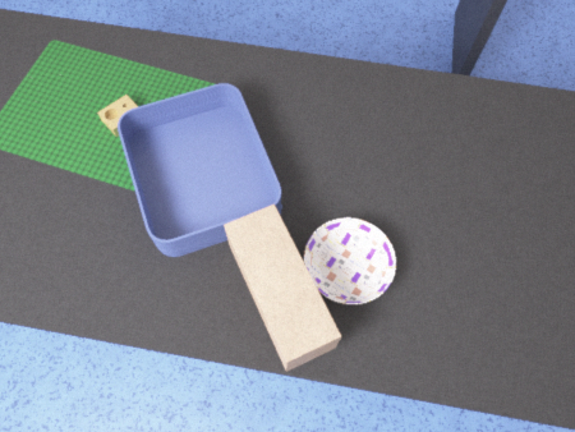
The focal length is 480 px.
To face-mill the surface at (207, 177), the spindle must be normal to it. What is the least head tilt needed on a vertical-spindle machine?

0°

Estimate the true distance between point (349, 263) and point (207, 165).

344 mm

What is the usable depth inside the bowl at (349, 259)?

38 mm

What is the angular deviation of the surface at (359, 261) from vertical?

90°

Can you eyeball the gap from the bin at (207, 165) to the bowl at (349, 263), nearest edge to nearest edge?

80 mm

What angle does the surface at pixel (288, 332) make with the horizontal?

0°

